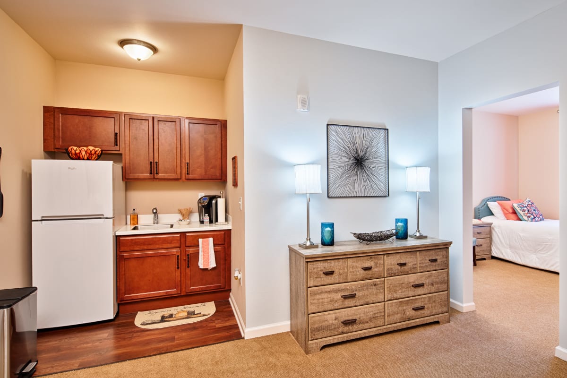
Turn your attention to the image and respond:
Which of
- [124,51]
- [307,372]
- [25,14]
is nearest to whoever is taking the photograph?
[307,372]

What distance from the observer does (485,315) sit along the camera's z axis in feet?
9.41

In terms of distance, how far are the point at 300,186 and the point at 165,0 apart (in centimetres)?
178

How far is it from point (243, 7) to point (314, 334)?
2.64 meters

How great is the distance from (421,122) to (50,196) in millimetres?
3789

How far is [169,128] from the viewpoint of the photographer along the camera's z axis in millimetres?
3371

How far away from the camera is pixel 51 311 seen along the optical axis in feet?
8.59

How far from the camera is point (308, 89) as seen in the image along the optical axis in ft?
8.86

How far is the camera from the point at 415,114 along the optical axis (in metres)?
3.15

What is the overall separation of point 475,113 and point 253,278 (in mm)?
5568

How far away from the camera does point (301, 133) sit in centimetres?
267

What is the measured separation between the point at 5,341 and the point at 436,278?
10.0 ft

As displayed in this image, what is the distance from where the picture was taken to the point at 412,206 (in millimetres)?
3115

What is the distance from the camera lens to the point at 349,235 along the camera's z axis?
283cm

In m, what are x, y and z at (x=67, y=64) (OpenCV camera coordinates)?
(-2.50, -1.45, 3.31)

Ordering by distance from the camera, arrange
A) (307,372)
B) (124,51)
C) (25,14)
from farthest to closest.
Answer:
(124,51)
(25,14)
(307,372)

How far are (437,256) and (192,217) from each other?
9.44ft

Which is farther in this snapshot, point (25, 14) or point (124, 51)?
point (124, 51)

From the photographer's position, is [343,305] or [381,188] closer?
[343,305]

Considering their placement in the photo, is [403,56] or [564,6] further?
[403,56]

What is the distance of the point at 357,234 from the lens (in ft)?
8.54

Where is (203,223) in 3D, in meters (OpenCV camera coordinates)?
(-0.99, 0.43, 3.54)

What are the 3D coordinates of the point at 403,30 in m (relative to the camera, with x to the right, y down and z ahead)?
(1.09, -1.44, 2.60)
